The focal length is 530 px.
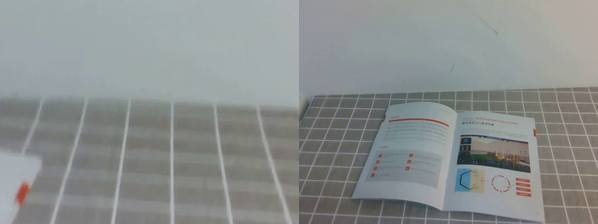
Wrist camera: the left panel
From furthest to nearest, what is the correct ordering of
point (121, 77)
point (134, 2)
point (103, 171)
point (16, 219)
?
1. point (121, 77)
2. point (134, 2)
3. point (103, 171)
4. point (16, 219)

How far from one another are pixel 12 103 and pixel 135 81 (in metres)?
0.138

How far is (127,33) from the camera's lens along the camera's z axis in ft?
1.824

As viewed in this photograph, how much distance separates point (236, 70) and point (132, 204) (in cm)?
20.9

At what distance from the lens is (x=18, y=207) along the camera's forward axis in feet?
1.421

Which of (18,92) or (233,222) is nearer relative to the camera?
(233,222)

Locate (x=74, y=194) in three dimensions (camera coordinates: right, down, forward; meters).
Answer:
(-0.064, 0.071, 0.455)

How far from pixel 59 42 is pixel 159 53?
4.23 inches

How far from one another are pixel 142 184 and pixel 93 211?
0.057 meters

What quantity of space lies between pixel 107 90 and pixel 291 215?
0.797 ft

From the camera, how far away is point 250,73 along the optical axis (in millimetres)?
582

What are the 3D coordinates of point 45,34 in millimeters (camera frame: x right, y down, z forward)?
(-109, -82, 557)

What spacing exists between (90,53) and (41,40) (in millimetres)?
54

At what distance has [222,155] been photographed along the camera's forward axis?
0.526 metres

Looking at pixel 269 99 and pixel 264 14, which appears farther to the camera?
pixel 269 99

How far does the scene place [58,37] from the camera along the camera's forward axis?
0.558 m

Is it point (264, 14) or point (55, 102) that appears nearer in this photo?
point (264, 14)

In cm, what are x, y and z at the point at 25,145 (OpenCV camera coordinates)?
(-12.0, 3.3, 51.5)

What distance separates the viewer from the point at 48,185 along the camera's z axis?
464 mm

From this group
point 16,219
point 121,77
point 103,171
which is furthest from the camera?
point 121,77

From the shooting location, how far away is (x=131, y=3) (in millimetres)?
537

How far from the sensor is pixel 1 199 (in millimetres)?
440

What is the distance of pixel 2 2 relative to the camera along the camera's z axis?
0.536m
